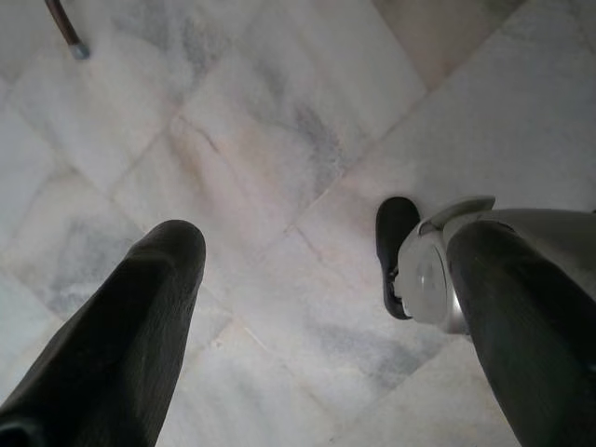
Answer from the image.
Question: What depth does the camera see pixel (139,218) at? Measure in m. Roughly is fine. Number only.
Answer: 0.65

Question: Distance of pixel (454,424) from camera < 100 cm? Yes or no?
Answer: Yes.

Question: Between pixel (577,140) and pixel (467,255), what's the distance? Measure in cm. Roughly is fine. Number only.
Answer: 59

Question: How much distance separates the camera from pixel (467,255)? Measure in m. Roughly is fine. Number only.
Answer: 0.09

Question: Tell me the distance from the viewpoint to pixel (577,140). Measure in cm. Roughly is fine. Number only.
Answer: 54

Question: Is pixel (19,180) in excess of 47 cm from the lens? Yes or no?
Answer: Yes.

